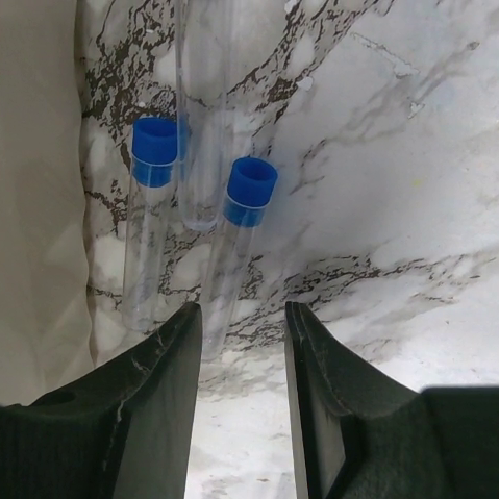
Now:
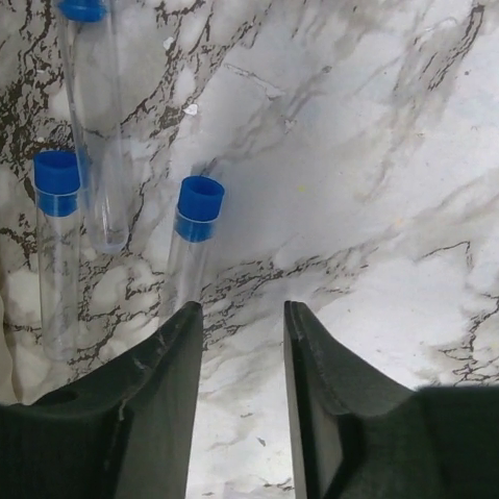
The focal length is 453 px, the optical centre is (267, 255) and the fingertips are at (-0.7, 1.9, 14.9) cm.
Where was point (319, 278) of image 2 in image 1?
[419, 283]
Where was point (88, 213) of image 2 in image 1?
[181, 185]
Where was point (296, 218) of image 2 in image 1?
[405, 214]
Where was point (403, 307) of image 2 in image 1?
out of view
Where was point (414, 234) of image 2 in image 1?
out of view
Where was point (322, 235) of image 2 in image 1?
[431, 237]
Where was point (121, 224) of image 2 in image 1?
[213, 201]
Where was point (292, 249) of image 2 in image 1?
[394, 248]
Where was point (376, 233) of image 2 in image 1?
[496, 242]
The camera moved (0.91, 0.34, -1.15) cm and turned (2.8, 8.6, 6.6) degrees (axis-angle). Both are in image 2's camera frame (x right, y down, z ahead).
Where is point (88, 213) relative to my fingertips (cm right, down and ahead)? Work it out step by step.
Same point in image 1: (181, 185)
Lens distortion: small, but the shift is too small to rely on once the turn is undone
Depth by eye ≈ 14.6 cm
Right of the camera = (x - centre x) * depth / focal length = (88 - 267) * 14.6 / 453 = -5.8 cm
Down from the camera = (y - centre y) * depth / focal length = (213 - 255) * 14.6 / 453 = -1.4 cm
From the fingertips = (right, down, depth) - fingertips = (-5.8, -1.4, 14.6) - (-0.7, 1.9, 14.9) = (-5.1, -3.3, -0.3) cm
Is that point where the fingertips would close? no
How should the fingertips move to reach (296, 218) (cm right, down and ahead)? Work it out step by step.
Same point in image 1: (405, 214)
Lens distortion: small
Corrected for the turn = (405, 214) rotated by (-2.8, -8.6, -6.6) degrees = (329, 226)
Shift in x = 329 - 296 = 33 px
Pixels from centre = 329 - 267 = 62 px
Depth = (focal length * move right - pixels from centre * move ahead) / shift = (453 * 0.91 - 62 * (-1.15)) / 33 = (412.23 - (-71.3)) / 33 = 483.53 / 33 = 14.7 cm
Right of the camera = (x - centre x) * depth / focal length = (296 - 267) * 14.7 / 453 = 0.9 cm
Down from the camera = (y - centre y) * depth / focal length = (218 - 255) * 14.7 / 453 = -1.2 cm
From the fingertips = (right, down, depth) - fingertips = (0.9, -1.2, 14.7) - (-0.7, 1.9, 14.9) = (1.6, -3.1, -0.2) cm
Is that point where the fingertips would close? no
